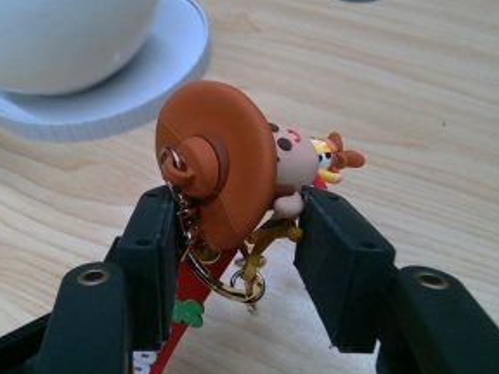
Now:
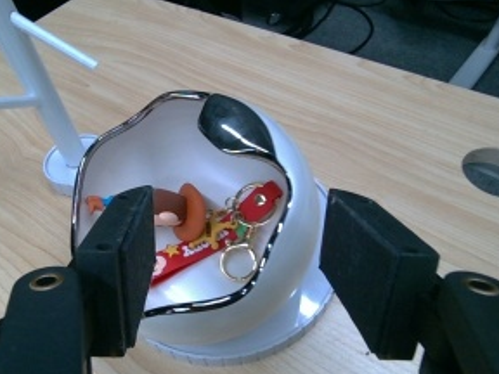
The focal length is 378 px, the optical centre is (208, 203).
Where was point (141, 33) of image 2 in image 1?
out of view
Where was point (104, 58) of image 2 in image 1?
out of view
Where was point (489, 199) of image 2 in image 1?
[345, 5]
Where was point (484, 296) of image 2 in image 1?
on the gripper
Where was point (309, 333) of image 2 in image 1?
hidden
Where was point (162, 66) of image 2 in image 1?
out of view
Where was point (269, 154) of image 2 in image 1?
out of view
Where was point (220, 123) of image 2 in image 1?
out of view
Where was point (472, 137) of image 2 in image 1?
out of view
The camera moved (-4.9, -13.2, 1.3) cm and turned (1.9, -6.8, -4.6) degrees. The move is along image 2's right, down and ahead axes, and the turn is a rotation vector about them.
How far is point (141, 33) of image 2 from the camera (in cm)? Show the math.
In image 1: out of view, so can't triangulate
Estimated depth ≈ 45.2 cm
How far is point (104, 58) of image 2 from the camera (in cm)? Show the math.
In image 1: out of view, so can't triangulate
Estimated depth ≈ 43.2 cm
